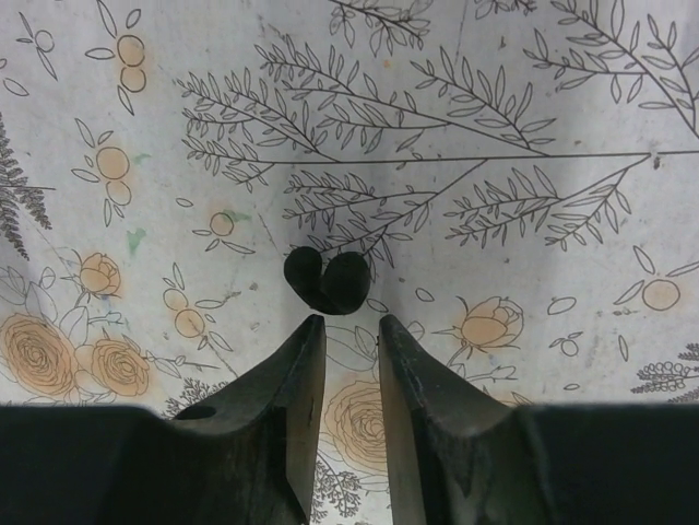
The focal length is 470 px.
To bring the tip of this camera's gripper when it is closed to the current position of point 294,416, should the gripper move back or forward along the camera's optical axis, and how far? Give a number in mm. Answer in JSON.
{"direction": "back", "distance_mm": 68}

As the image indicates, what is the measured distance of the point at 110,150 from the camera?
15.7 cm

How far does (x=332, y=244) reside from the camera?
5.84 inches

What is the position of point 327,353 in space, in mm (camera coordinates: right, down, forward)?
(-8, 31, 162)

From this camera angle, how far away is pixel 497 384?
150 mm

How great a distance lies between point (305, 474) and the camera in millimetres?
95

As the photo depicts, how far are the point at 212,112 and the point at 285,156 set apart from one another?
2.6 cm

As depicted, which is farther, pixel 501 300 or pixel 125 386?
pixel 125 386

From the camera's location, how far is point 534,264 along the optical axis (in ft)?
0.440

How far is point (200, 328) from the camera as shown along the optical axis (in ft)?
0.566

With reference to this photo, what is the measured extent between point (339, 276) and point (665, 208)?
0.296 ft

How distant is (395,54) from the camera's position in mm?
126

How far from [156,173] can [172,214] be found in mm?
14

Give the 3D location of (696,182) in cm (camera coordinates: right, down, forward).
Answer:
(8.7, -2.0, 11.7)

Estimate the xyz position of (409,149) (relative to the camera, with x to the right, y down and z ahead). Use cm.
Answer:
(1.7, -3.2, 13.3)

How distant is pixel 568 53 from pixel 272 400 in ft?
0.349

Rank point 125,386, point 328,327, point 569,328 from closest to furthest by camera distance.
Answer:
point 569,328
point 328,327
point 125,386

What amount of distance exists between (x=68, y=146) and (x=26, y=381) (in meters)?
0.112

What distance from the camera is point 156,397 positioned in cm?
19.0

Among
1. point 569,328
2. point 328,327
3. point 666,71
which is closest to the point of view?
point 666,71

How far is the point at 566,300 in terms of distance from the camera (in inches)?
5.33

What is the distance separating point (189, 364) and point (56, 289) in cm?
6.1

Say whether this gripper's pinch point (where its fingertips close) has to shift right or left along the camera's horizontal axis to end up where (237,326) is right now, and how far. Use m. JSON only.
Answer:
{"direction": "left", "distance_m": 0.040}

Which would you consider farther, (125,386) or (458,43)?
(125,386)

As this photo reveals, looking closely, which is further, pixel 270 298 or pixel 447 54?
pixel 270 298

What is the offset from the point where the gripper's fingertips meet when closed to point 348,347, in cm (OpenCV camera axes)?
(-0.1, 0.8, 1.0)

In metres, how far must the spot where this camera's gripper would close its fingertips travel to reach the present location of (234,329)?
0.046
